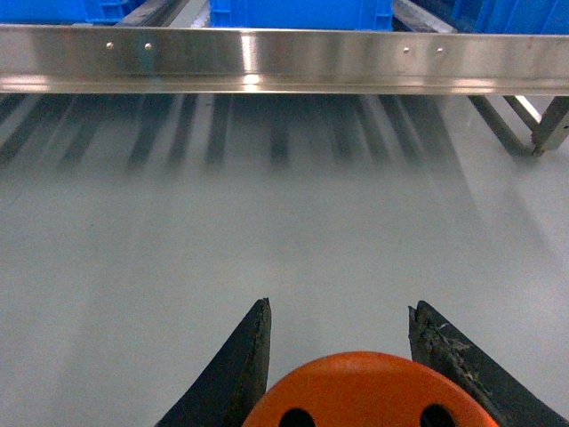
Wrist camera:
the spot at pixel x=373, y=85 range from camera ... 61.9 centimeters
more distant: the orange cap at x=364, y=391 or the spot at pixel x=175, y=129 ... the spot at pixel x=175, y=129
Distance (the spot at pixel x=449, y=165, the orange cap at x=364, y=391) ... 102.6 centimeters
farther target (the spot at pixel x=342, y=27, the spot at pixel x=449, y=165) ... the spot at pixel x=449, y=165
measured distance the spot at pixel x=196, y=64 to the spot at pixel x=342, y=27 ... 25.9 centimeters
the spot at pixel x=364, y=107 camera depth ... 116.2 centimeters
